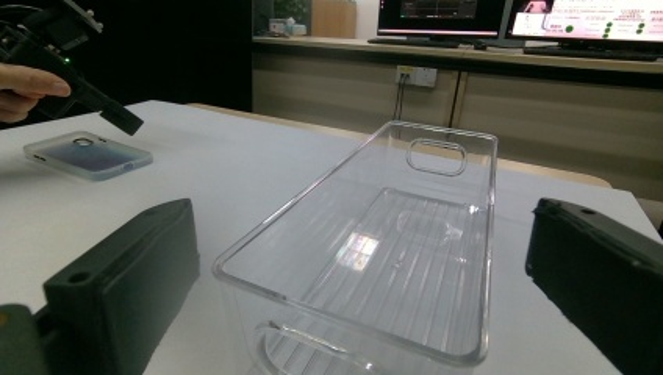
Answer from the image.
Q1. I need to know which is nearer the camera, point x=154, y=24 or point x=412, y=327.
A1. point x=412, y=327

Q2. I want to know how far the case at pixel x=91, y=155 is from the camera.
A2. 0.402 meters

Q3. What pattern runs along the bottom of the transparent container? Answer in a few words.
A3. Parallel raised lines

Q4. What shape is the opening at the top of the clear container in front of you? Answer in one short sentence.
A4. It is a rectangle with rounded corners.

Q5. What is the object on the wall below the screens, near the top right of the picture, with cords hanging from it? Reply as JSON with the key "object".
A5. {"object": "power outlet"}

